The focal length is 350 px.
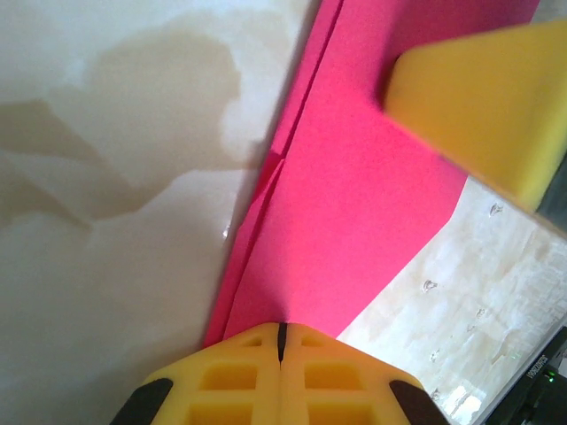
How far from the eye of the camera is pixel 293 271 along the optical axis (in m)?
0.09

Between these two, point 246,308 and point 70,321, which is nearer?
point 70,321

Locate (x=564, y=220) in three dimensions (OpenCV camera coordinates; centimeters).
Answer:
(5.6, 0.1, 6.7)

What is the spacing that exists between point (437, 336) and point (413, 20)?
14.5 cm

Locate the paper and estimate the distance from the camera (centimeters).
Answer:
(346, 203), 9.4 centimeters

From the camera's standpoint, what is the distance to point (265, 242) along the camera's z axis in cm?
8.1

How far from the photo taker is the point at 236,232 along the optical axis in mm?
76

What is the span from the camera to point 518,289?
23.6 cm

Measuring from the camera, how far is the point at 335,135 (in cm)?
8.2

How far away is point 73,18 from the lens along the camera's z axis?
4.7 cm

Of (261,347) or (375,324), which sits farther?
(375,324)

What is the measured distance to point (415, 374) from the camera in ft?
0.56

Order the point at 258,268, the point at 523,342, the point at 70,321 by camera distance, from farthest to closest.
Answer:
the point at 523,342 → the point at 258,268 → the point at 70,321

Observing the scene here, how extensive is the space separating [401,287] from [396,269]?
0.01m

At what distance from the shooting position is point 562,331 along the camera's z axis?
0.41 metres

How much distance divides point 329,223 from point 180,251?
0.133ft

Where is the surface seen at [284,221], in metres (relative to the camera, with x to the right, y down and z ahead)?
(0.002, 0.001, 0.082)

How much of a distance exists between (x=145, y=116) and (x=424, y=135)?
0.193 ft
